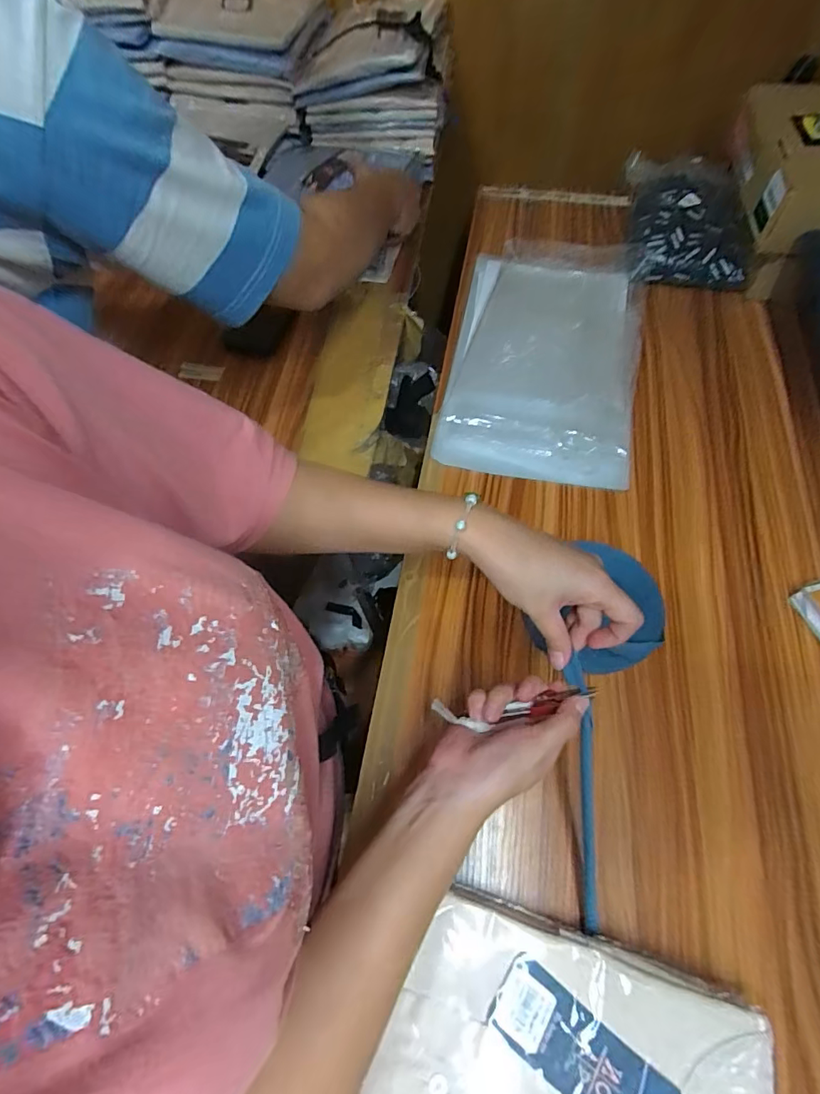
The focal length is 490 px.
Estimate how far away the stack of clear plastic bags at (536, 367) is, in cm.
64.0
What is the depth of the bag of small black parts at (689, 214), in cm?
71.8
